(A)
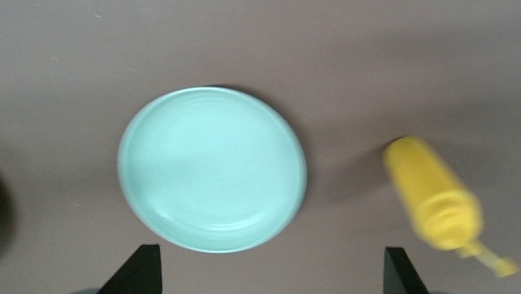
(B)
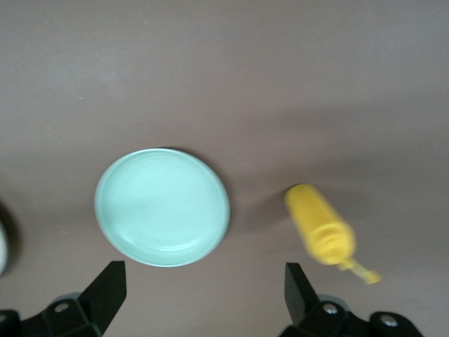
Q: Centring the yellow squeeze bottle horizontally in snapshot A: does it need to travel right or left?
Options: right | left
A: left
